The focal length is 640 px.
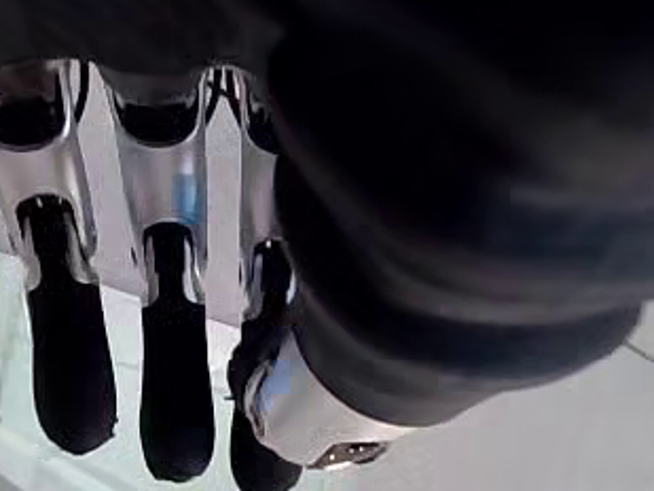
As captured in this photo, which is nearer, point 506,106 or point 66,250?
point 506,106

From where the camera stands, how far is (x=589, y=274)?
61 mm

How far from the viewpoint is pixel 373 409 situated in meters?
0.084

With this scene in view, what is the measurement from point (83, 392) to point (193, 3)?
0.280 feet

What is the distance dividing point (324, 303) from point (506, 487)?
1058 millimetres

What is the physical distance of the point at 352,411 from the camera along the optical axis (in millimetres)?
86

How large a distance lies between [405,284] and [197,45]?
33mm

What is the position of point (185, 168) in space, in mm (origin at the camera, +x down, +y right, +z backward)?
(-15, -28, -129)

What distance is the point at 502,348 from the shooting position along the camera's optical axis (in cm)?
7.0

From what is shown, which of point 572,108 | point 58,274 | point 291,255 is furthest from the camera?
point 58,274

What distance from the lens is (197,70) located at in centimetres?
8.0

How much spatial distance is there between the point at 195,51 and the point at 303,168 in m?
0.019

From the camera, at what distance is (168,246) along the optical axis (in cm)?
13.1

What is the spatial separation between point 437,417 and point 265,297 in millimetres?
34

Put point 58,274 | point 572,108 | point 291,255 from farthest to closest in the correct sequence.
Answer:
1. point 58,274
2. point 291,255
3. point 572,108

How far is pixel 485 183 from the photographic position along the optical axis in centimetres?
5.5

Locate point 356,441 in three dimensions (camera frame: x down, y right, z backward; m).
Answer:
(0.030, 0.005, -0.096)

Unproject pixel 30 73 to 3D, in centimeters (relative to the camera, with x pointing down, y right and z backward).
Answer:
(-2.6, -4.5, -9.8)

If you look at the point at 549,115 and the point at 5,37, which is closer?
the point at 549,115

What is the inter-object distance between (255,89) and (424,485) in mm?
886

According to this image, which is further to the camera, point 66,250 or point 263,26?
point 66,250

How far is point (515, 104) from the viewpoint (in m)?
0.051

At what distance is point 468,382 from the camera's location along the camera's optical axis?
0.073 metres
